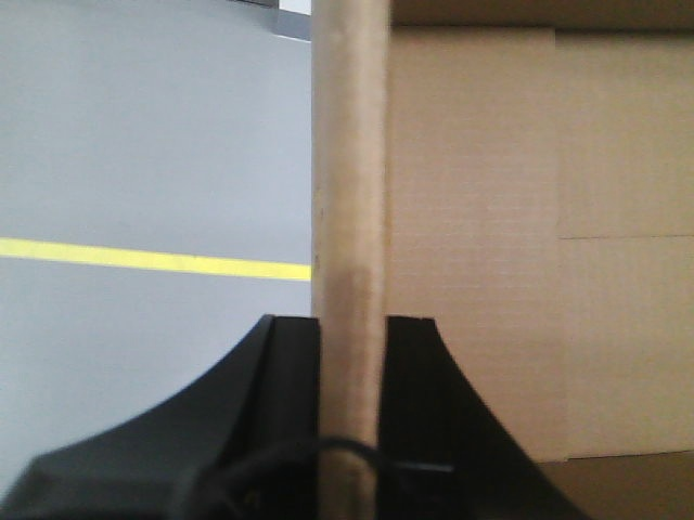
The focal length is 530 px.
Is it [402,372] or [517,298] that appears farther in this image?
[517,298]

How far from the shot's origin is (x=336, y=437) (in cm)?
8.7

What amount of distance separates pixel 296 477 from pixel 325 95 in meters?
0.06

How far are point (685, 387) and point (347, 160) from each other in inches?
13.00

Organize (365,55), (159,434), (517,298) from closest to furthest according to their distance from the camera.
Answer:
1. (159,434)
2. (365,55)
3. (517,298)

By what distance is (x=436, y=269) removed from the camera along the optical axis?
1.007 ft

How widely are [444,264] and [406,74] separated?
115 mm

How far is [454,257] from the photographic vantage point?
0.30 meters

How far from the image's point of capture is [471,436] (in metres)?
0.08

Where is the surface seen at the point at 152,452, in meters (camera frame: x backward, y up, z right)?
(-0.063, -0.025, -0.021)

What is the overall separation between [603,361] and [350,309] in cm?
28.0

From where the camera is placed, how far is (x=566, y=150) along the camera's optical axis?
0.32m

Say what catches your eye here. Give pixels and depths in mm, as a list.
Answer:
- large brown corrugated cardboard box (478, 217): 307 mm

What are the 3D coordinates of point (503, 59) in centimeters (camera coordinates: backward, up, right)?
(-32.0, 10.5, 10.1)

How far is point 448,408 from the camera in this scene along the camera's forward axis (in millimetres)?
84

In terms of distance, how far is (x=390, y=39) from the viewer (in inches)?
12.39

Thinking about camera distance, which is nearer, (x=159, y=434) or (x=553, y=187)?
(x=159, y=434)

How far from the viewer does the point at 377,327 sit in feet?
0.30
